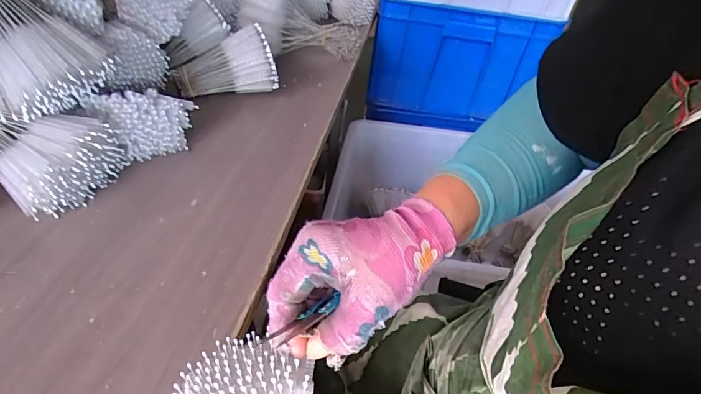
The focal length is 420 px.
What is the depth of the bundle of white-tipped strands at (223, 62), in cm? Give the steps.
Edges: (178, 93), (272, 53)
True size ≈ 14.3 cm
Size in the image = √((272 - 178)² + (93 - 53)²) = 102 px
Distance = focal length · true size / size in the image = 420 · 14.3 / 102 = 58.9 cm
